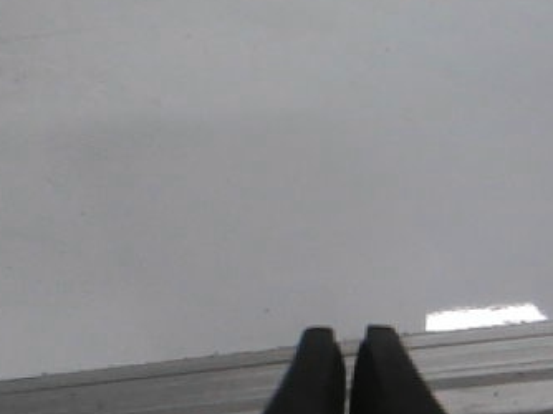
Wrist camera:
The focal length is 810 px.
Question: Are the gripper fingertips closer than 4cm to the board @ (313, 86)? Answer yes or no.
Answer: no

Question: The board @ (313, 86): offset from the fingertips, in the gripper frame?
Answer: left by 0.6cm, up by 2.3cm, forward by 7.6cm

